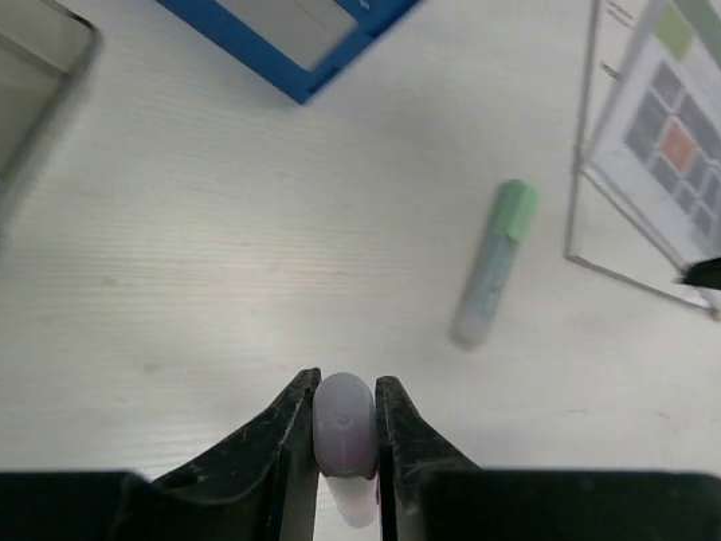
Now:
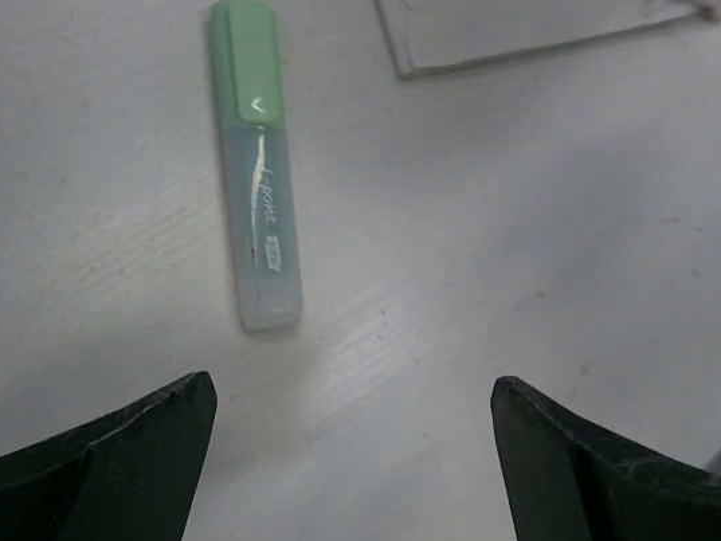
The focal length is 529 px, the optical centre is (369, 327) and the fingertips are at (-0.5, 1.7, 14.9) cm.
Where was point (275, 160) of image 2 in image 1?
[510, 260]
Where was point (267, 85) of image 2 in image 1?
[522, 225]
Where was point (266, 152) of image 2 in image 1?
[509, 254]
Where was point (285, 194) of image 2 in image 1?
[506, 277]
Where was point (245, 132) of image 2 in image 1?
[501, 239]
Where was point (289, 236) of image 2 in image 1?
[498, 298]
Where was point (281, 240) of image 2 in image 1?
[496, 298]
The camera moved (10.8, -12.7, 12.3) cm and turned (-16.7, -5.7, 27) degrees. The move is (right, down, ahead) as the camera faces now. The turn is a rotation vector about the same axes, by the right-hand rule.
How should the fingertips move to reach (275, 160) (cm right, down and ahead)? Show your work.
Same point in image 1: (510, 260)
Lens distortion: small
Without the rotation = (510, 260) rotated by (16.7, 5.7, -27) degrees = (493, 13)
Parallax in x = 493 - 275 = 218 px
Pixels from centre = 493 - 369 = 124 px
Depth = (focal length * move right - pixels from centre * move ahead) / parallax = (529 * 10.8 - 124 * 12.3) / 218 = (5713.2 - 1525.2) / 218 = 4188 / 218 = 19.2 cm
Right of the camera = (x - centre x) * depth / focal length = (275 - 369) * 19.2 / 529 = -3.4 cm
Down from the camera = (y - centre y) * depth / focal length = (160 - 327) * 19.2 / 529 = -6.1 cm
From the fingertips = (right, down, depth) - fingertips = (-3.4, -6.1, 19.2) - (-0.5, 1.7, 14.9) = (-2.9, -7.8, 4.3) cm
Between the fingers? no
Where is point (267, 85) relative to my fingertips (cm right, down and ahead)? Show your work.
Same point in image 1: (522, 225)
Lens distortion: small
Without the rotation = (522, 225) rotated by (16.7, 5.7, -27) degrees = (489, -36)
Parallax in x = 489 - 267 = 222 px
Pixels from centre = 489 - 369 = 120 px
Depth = (focal length * move right - pixels from centre * move ahead) / parallax = (529 * 10.8 - 120 * 12.3) / 222 = (5713.2 - 1476) / 222 = 4237.2 / 222 = 19.1 cm
Right of the camera = (x - centre x) * depth / focal length = (267 - 369) * 19.1 / 529 = -3.7 cm
Down from the camera = (y - centre y) * depth / focal length = (85 - 327) * 19.1 / 529 = -8.7 cm
From the fingertips = (right, down, depth) - fingertips = (-3.7, -8.7, 19.1) - (-0.5, 1.7, 14.9) = (-3.2, -10.4, 4.2) cm
Between the fingers? no
